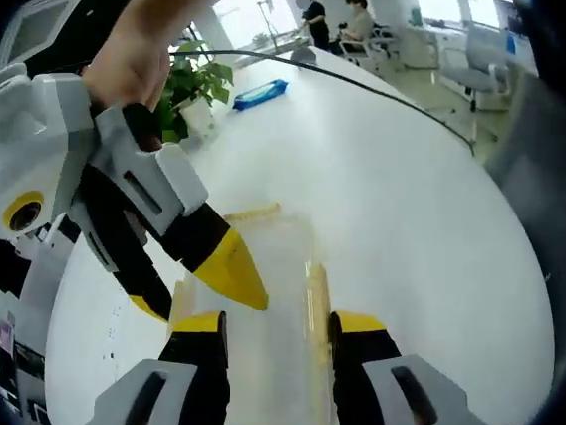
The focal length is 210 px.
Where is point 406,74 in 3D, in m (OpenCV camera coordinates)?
(1.909, -2.112, 2.304)

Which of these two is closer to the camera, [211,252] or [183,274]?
[211,252]

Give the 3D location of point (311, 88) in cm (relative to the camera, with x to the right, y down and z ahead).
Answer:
(8.5, -35.9, 53.2)

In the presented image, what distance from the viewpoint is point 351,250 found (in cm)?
20.2

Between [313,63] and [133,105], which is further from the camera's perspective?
[313,63]

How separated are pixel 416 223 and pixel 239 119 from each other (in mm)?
515

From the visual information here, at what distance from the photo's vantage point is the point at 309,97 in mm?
486

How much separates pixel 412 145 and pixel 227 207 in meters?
0.30

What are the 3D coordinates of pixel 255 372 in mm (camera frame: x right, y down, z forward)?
(-24, 146, 151)

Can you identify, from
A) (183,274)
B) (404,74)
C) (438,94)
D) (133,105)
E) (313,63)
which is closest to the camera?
(133,105)

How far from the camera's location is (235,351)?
16.9cm

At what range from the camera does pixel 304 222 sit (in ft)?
0.80

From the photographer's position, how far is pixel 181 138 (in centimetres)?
49.1

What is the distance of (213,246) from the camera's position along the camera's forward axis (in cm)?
9.1

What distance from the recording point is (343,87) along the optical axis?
0.47 meters

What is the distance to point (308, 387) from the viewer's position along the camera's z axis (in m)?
0.13

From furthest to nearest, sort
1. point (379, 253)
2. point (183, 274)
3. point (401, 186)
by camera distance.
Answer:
1. point (183, 274)
2. point (401, 186)
3. point (379, 253)

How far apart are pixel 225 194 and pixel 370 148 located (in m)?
0.24

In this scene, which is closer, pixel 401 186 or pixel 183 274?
pixel 401 186

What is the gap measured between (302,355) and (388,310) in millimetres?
84

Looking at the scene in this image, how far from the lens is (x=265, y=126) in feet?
1.47

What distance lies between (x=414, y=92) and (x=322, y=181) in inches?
105.79

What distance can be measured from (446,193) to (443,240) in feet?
0.22
